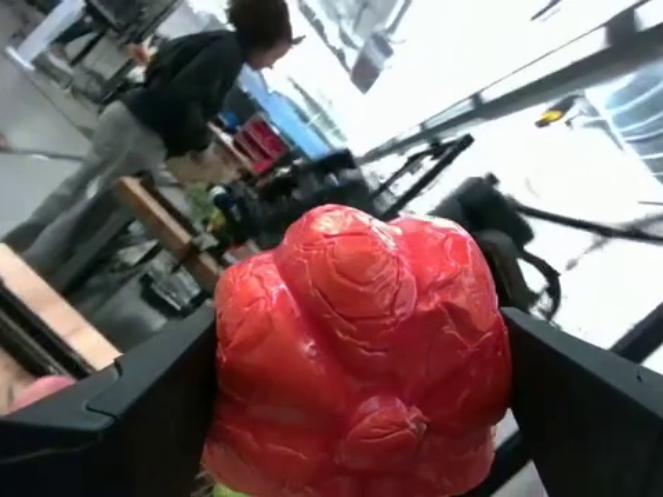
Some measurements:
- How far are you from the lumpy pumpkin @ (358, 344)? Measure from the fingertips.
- Roughly 2.7 cm.
